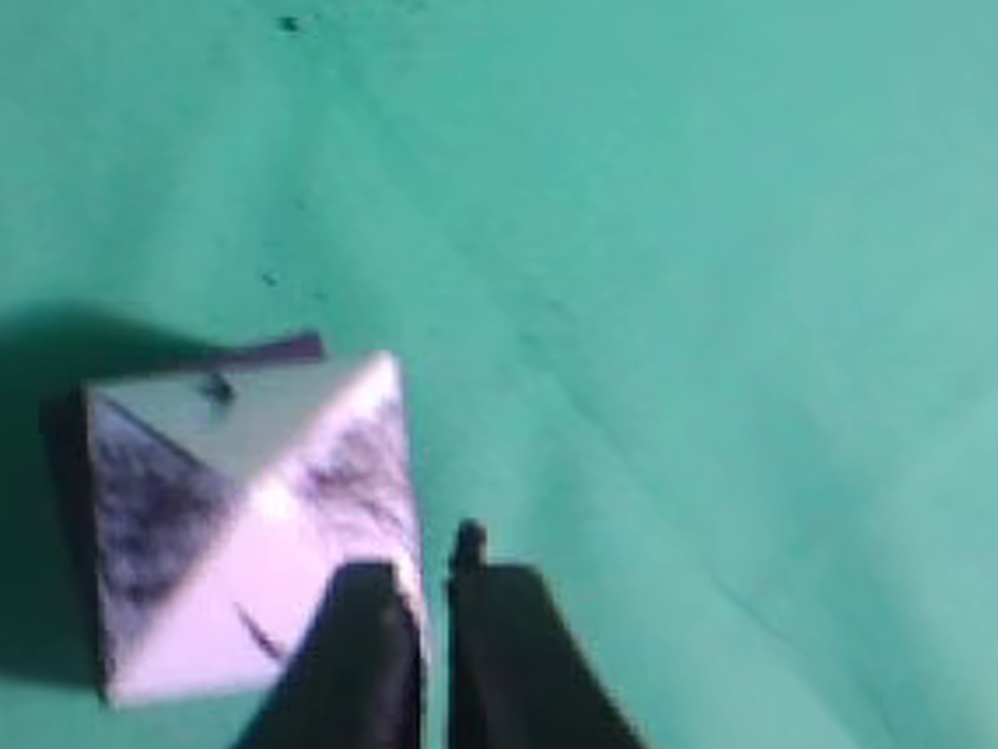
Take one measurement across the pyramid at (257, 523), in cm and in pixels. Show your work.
Physical size ~ 6.1 cm
Opposite edges: (97, 541), (414, 506)
Size in pixels = sqrt((414 - 97)**2 + (541 - 506)**2) = 319 px
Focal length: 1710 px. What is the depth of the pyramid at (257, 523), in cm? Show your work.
Distance from the camera = focal length * physical size / size in pixels = 1710 * 6.1 / 319 = 32.7 cm
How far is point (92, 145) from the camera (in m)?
0.418
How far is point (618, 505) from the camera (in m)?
0.409
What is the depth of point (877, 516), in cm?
41.8
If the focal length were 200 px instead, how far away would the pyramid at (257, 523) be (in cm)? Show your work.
Distance from the camera = focal length * physical size / size in pixels = 200 * 6.1 / 319 = 3.8 cm
